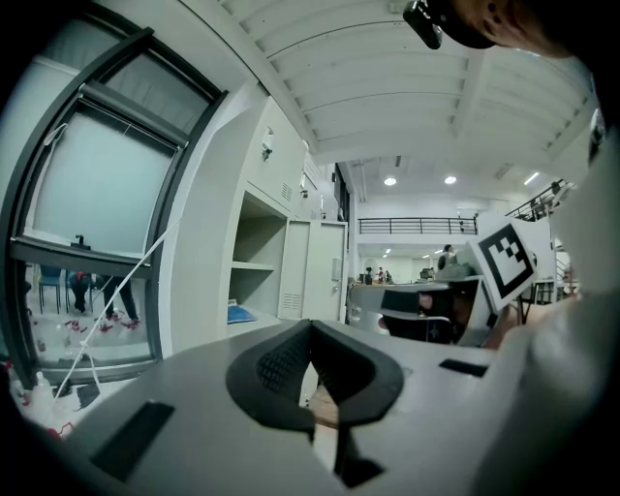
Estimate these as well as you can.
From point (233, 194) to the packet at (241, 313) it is 43.5 centimeters.
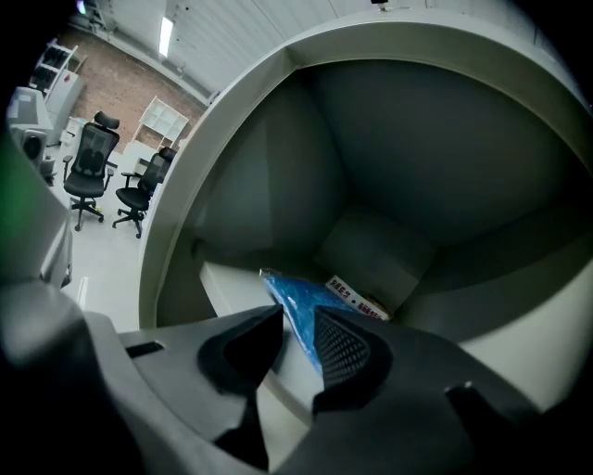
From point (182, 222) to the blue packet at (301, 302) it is 13.6 centimeters.
